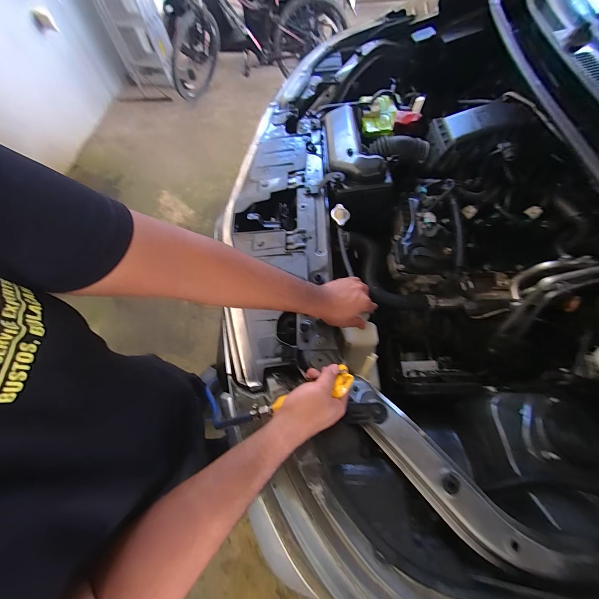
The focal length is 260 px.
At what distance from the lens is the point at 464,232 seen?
670 mm

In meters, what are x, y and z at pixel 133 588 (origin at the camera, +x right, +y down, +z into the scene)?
(-0.154, 0.268, 0.241)

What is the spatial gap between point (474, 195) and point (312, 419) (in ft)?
2.150

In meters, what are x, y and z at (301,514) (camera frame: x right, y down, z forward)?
(0.003, 0.309, 0.374)

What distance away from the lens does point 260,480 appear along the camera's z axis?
0.300m

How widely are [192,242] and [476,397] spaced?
693 mm

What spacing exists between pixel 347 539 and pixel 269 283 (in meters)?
0.354

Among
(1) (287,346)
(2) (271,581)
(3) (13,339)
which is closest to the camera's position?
(3) (13,339)

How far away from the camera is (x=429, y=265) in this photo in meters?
0.598

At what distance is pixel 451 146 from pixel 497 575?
0.807 meters

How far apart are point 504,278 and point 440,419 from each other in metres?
0.393

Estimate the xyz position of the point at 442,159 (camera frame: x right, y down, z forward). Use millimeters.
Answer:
(369, -362, 672)

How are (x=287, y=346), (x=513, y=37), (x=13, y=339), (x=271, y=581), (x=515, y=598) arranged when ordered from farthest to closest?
(x=271, y=581)
(x=513, y=37)
(x=287, y=346)
(x=515, y=598)
(x=13, y=339)

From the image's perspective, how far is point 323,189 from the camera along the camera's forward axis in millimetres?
670

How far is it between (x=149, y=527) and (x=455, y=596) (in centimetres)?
34.1

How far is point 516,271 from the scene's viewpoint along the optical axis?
66.7 cm

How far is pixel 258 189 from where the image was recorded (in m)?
0.728

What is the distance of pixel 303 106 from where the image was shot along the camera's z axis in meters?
0.868

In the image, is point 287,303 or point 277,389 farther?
point 277,389

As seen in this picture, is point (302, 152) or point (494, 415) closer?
point (494, 415)

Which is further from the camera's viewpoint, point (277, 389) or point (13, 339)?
point (277, 389)

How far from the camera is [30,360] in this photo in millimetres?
180

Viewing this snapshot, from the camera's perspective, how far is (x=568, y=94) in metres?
0.831
